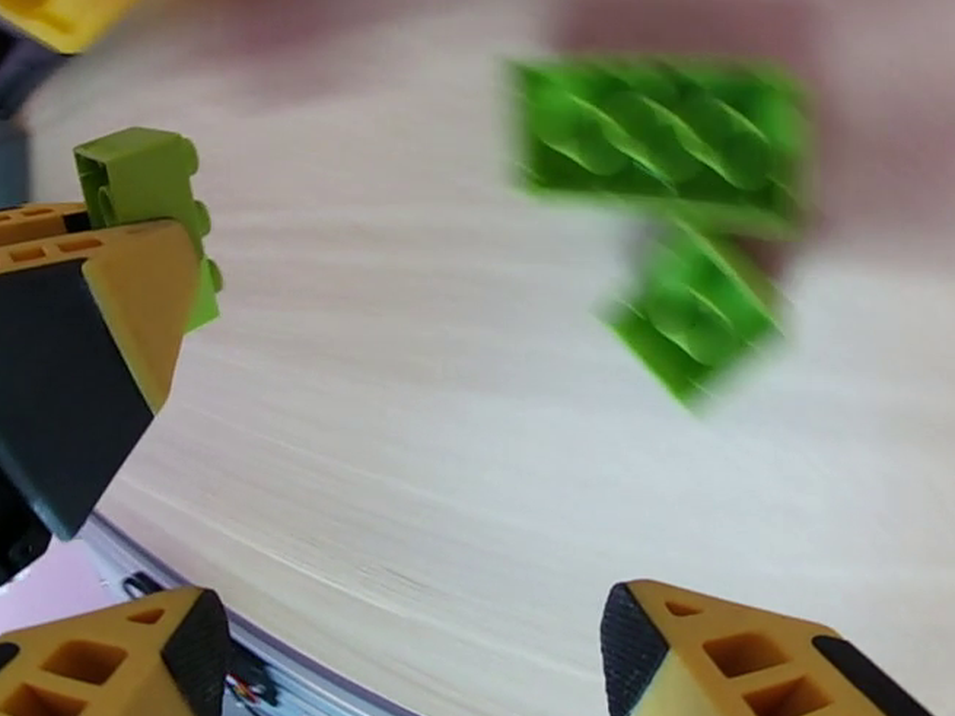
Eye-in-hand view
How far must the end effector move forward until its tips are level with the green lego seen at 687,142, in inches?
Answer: 2.2 inches
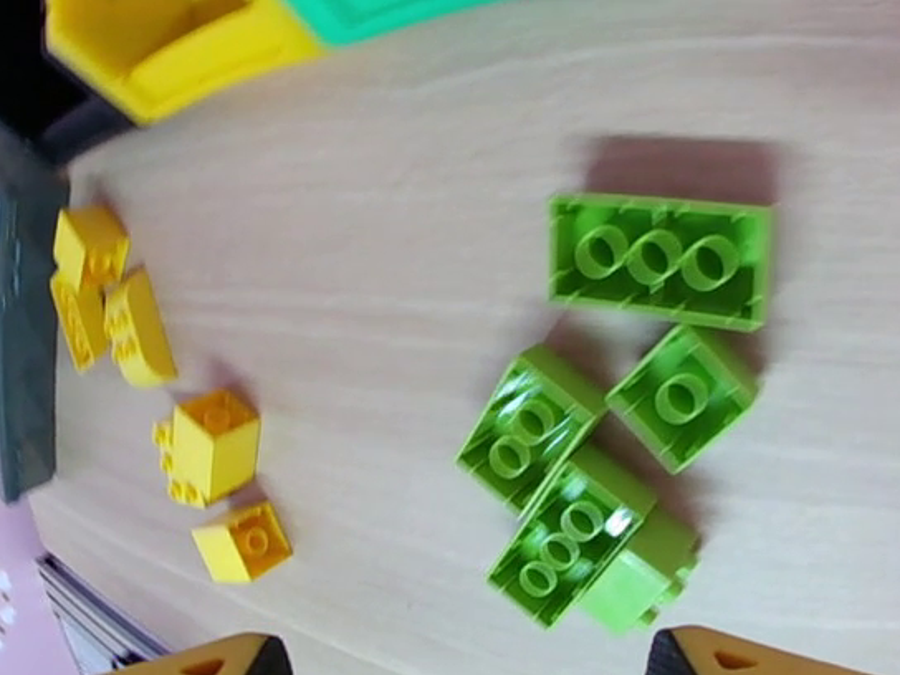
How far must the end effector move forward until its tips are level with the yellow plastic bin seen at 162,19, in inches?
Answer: 10.0 inches
